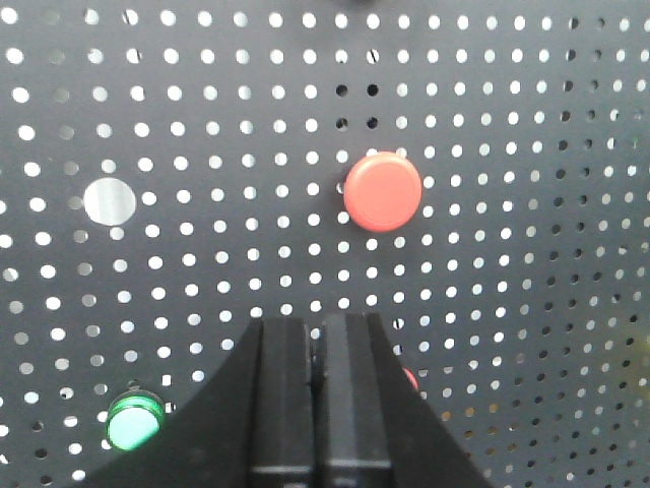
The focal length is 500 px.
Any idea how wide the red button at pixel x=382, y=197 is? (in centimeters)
3.9 cm
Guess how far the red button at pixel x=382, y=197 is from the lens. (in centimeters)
24.5 cm
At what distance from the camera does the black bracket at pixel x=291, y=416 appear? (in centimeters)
8.2 cm
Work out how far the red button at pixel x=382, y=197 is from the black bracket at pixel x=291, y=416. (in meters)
0.173 m
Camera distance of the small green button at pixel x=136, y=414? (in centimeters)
25.0 cm
